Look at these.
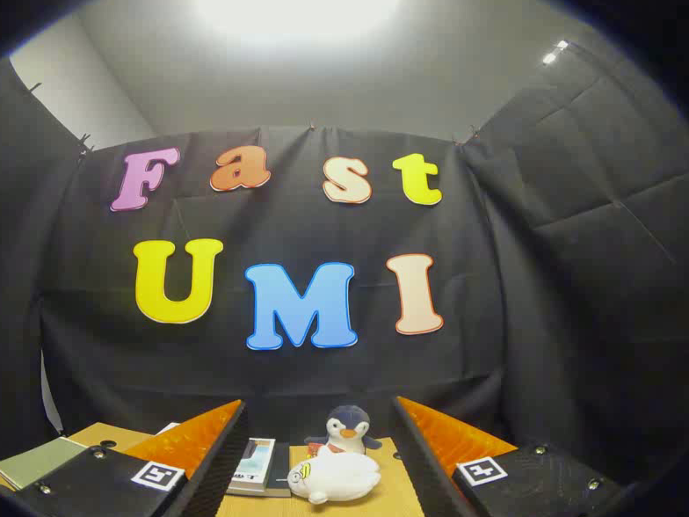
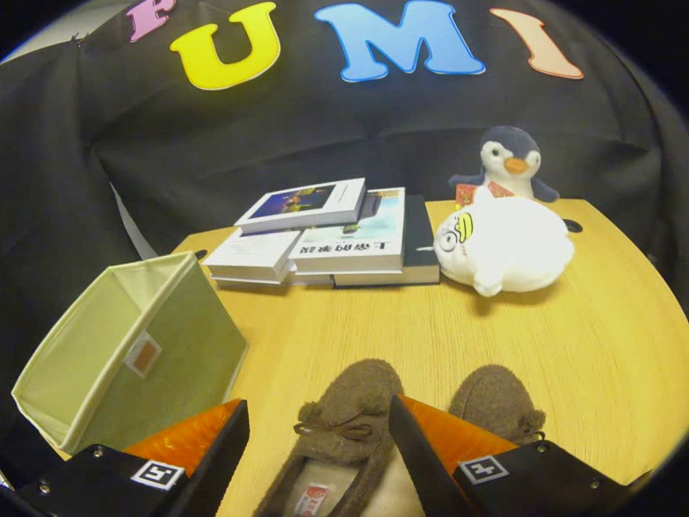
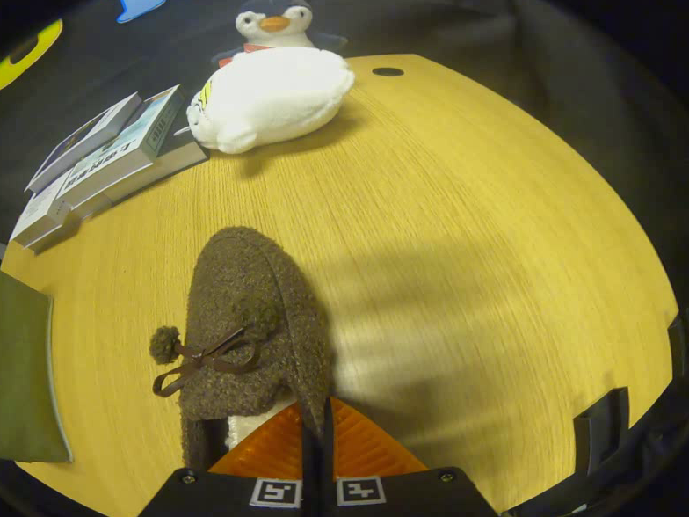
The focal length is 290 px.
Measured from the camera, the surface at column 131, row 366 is 195 mm away.
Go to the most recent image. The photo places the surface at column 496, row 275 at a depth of 206 mm.
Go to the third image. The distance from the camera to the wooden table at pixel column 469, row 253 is 217 mm.
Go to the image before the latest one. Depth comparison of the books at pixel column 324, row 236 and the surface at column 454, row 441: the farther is the books at pixel column 324, row 236.
